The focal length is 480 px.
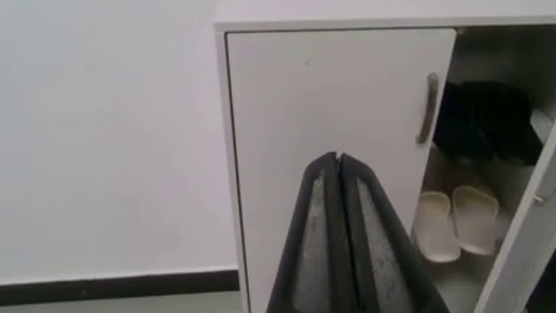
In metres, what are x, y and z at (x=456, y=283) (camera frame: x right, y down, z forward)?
(0.353, 0.250, 0.913)

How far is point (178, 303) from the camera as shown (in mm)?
1036

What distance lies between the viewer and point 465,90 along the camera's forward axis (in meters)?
0.713

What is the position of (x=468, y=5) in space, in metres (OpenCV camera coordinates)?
(0.198, -0.157, 0.498)

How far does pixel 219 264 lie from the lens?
3.361 ft

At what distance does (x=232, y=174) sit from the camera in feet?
1.803

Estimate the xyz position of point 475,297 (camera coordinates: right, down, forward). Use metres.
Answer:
(0.378, 0.269, 0.878)

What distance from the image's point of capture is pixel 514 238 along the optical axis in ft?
1.894

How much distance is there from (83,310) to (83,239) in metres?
0.185

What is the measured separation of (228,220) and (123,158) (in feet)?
0.762

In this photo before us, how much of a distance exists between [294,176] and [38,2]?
446 mm

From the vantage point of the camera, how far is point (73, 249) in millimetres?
968

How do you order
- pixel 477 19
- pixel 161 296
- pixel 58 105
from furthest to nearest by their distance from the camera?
pixel 161 296 → pixel 58 105 → pixel 477 19

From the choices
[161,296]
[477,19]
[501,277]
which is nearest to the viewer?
[477,19]

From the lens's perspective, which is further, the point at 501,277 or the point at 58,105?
the point at 58,105

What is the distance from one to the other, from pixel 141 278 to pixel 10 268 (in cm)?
25.9

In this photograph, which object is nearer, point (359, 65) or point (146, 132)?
point (359, 65)

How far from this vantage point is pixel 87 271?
1.006 metres

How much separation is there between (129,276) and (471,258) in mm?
717

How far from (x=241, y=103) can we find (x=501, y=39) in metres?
0.513

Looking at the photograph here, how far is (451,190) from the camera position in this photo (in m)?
0.836

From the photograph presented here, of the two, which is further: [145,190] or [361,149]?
[145,190]

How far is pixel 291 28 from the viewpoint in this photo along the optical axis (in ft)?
1.515
